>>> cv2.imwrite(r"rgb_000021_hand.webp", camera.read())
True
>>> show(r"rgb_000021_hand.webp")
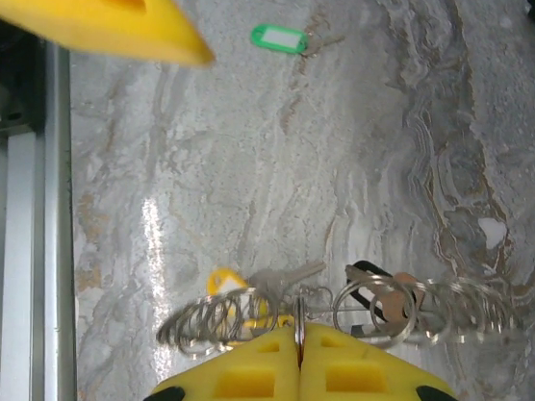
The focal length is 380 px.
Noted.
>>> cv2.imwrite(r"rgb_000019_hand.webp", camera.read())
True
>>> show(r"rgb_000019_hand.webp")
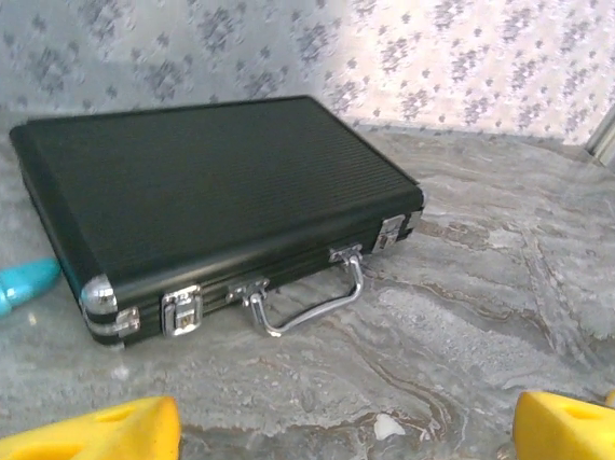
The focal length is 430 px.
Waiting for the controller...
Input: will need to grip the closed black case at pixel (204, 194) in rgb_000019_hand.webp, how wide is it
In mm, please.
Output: 299 mm
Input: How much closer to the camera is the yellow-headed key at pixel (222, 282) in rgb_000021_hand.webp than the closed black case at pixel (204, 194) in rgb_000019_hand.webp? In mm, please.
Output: 63 mm
